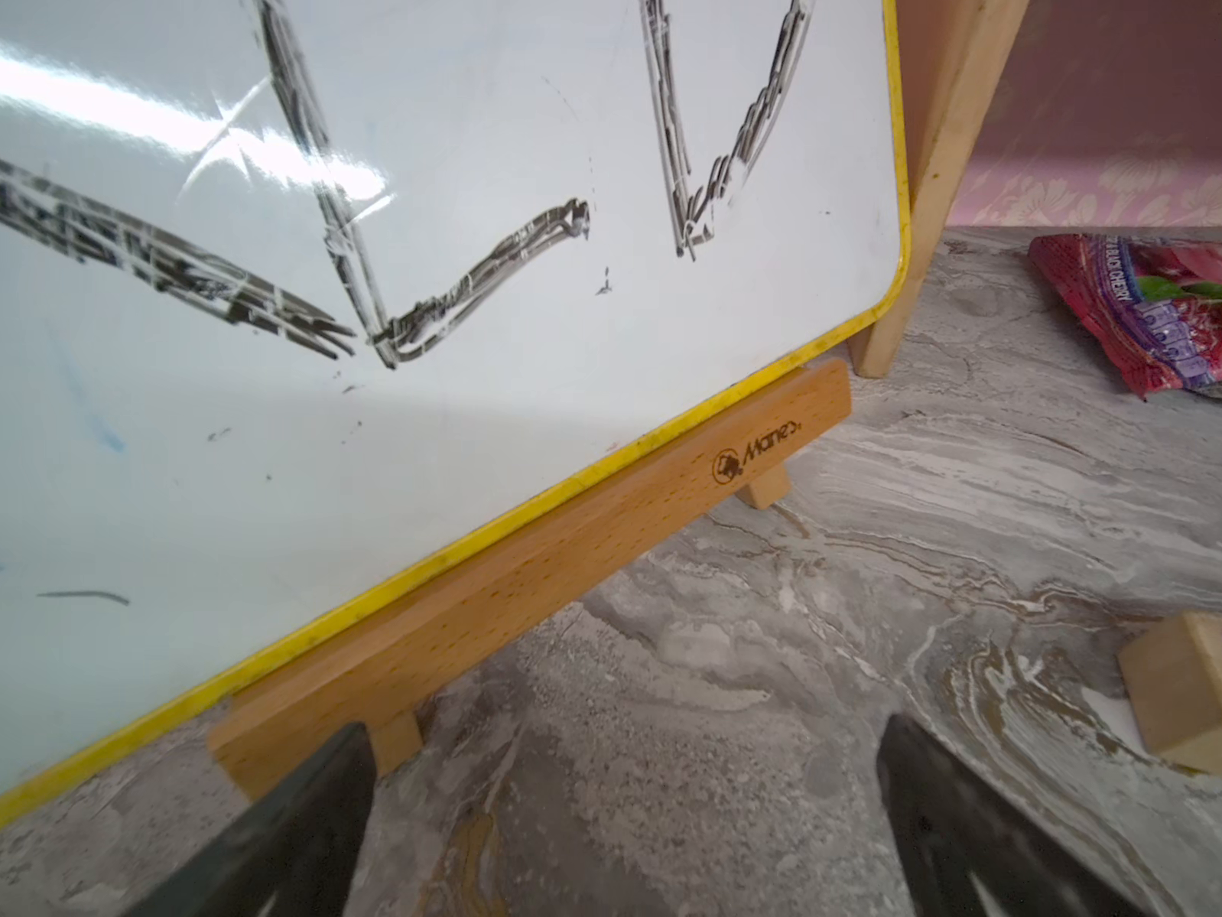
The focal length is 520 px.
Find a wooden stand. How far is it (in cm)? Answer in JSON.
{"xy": [397, 657], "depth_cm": 11.6}
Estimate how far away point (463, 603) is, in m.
0.121
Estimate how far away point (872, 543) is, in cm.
19.7
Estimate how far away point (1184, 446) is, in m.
0.222
